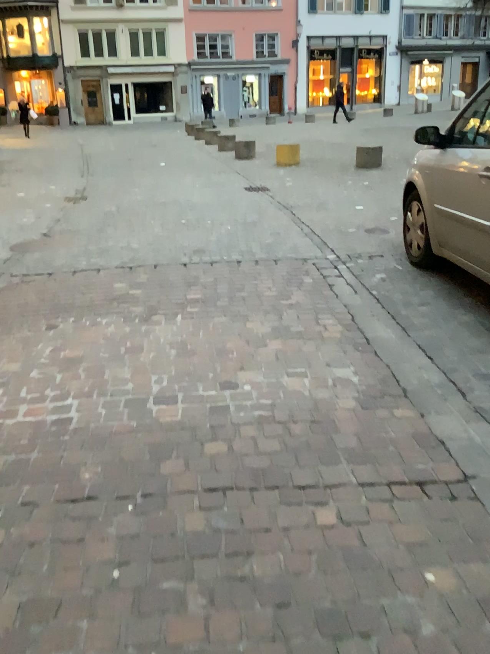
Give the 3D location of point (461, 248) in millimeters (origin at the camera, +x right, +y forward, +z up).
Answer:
(1373, 3914, 495)

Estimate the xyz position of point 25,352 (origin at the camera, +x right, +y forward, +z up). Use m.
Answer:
(-1.28, 3.58, -0.15)

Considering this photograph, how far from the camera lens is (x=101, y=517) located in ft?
6.71

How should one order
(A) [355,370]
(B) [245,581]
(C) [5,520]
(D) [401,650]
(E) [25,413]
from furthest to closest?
(A) [355,370]
(E) [25,413]
(C) [5,520]
(B) [245,581]
(D) [401,650]

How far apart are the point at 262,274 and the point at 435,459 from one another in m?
2.74

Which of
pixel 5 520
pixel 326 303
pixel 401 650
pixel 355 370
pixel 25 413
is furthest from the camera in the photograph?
pixel 326 303

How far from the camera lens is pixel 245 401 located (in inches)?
112

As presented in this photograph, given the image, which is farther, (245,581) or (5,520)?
(5,520)

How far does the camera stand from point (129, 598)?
1.70 metres

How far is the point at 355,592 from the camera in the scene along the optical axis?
171 cm

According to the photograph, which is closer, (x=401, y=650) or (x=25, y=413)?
(x=401, y=650)

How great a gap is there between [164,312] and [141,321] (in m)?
0.20

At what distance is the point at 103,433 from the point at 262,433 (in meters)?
0.67

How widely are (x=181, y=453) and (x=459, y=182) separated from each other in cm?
246

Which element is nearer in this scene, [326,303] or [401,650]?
[401,650]

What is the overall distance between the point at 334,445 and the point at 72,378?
4.75 ft

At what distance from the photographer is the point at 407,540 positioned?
6.30 ft

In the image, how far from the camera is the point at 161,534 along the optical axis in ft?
6.42

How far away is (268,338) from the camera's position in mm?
3621

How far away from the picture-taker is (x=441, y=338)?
140 inches

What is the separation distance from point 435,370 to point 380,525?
1343 mm

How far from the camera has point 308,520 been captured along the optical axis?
6.63ft

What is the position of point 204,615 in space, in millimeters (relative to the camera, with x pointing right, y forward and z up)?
(-106, 1639, -761)
